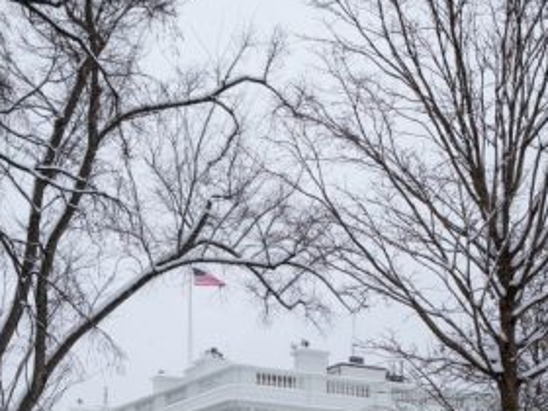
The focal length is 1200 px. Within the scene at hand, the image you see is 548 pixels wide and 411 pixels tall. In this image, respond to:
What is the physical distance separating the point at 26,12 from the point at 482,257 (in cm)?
577

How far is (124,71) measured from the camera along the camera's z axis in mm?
13305

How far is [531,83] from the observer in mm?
13670

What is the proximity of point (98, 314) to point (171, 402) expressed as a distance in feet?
103

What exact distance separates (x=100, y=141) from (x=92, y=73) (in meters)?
1.77

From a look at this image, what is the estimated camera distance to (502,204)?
43.6 feet

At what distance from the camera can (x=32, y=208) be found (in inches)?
564

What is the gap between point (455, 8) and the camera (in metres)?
14.1

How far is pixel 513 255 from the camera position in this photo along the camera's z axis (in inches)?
521

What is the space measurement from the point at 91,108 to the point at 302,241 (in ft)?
10.0

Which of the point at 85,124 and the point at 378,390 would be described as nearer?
the point at 85,124

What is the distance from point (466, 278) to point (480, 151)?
147cm

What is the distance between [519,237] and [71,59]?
5.62 metres

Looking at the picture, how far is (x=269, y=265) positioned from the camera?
48.7ft

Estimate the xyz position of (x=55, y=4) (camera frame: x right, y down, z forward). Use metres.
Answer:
(-1.67, -1.54, 9.10)

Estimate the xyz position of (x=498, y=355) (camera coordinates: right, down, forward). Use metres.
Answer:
(2.50, 1.68, 13.71)

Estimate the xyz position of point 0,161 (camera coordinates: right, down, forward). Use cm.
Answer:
(-237, -39, 1023)

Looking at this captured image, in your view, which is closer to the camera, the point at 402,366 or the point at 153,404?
the point at 402,366

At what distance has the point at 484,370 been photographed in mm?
12928

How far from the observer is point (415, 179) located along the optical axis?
45.5 ft
